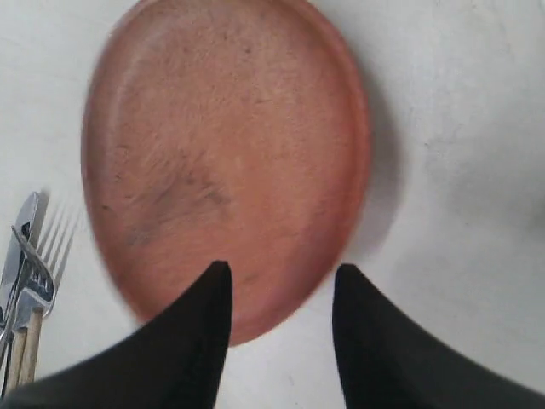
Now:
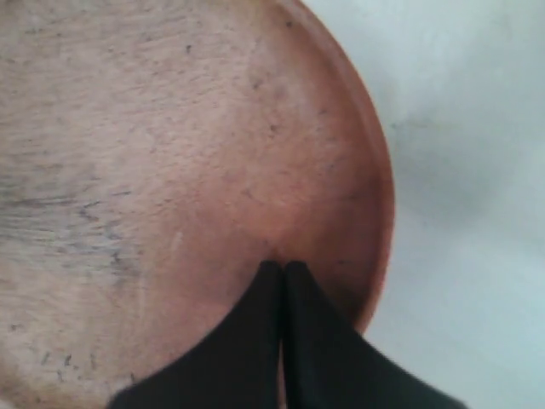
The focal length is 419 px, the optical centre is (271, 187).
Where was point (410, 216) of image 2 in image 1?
[459, 225]
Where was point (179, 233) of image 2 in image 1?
[279, 241]
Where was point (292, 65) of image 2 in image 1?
[343, 120]
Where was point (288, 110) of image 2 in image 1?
[343, 150]
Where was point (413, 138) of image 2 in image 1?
[451, 162]
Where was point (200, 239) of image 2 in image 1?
[293, 245]
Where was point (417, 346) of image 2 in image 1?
[482, 340]
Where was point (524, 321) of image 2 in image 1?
out of view
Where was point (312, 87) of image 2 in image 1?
[359, 133]
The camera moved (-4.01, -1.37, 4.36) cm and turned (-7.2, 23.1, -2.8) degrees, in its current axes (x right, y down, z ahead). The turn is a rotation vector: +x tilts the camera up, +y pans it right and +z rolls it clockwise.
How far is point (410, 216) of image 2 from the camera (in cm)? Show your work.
Match in image 1: (459, 225)
Lens distortion: small
Without the rotation = (459, 225) rotated by (7.2, -23.1, 2.8) degrees = (278, 175)
Shift in x = 278 - 410 = -132 px
Pixels from centre = 278 - 271 = 7 px
Depth = (focal length × move right - pixels from centre × move ahead) / shift = (419 × (-4.01) - 7 × 4.36) / (-132) = (-1680.19 - 30.52) / (-132) = -1710.71 / (-132) = 13.0 cm
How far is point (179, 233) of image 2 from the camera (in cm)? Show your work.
Match in image 1: (279, 241)
Lens distortion: small
Without the rotation = (279, 241) rotated by (7.2, -23.1, 2.8) degrees = (101, 185)
Shift in x = 101 - 179 = -78 px
Pixels from centre = 101 - 271 = -170 px
Depth = (focal length × move right - pixels from centre × move ahead) / shift = (419 × (-4.01) - (-170) × 4.36) / (-78) = (-1680.19 - (-741.2)) / (-78) = -938.99 / (-78) = 12.0 cm
